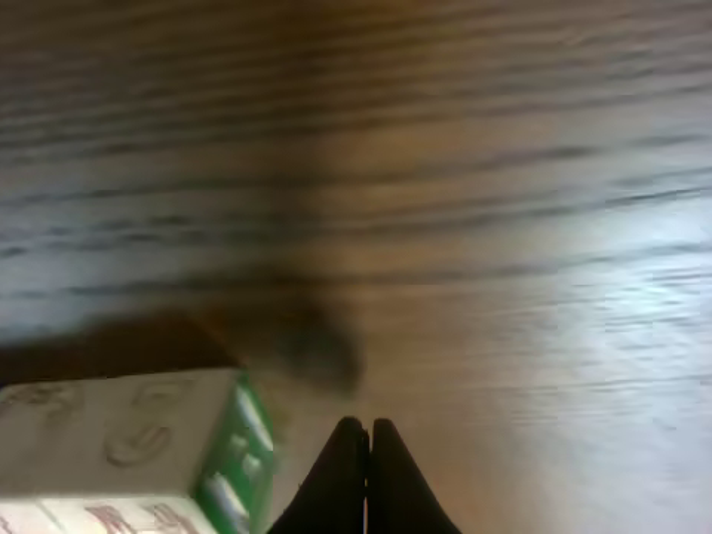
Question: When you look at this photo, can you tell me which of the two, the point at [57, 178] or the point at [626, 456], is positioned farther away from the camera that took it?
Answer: the point at [626, 456]

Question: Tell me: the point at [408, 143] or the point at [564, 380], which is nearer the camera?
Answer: the point at [408, 143]

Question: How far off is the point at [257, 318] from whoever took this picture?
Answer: 95 mm

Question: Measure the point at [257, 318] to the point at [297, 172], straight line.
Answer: 32 mm

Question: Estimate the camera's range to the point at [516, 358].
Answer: 94 mm

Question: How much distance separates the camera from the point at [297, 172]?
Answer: 78 mm

